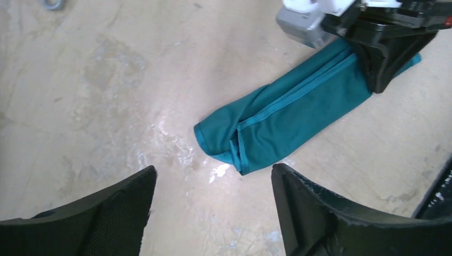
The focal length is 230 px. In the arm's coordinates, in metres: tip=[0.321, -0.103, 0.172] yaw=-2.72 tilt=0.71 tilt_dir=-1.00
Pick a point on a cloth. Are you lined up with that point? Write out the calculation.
Cloth: at (256, 129)
Spot straight below the gripper: (237, 135)
Gap right in the image ≈ 0.024 m
Gap up in the image ≈ 0.007 m
Image right, in the arm's axes = (cos(yaw), sin(yaw)) = (cos(-2.72), sin(-2.72)) = (-0.912, -0.409)
Image up, in the arm's axes = (-sin(yaw), cos(yaw)) = (0.409, -0.912)
Move = gap right · image right + gap up · image up = 0.024 · (-0.912, -0.409) + 0.007 · (0.409, -0.912) = (-0.019, -0.016) m
Goal = tip + move = (0.321, -0.103) + (-0.019, -0.016) = (0.302, -0.119) m
Length of the move = √((-0.019)² + (-0.016)²) = 0.025 m
Lined up (within 0.02 m)? 0.025 ≥ 0.02, so no
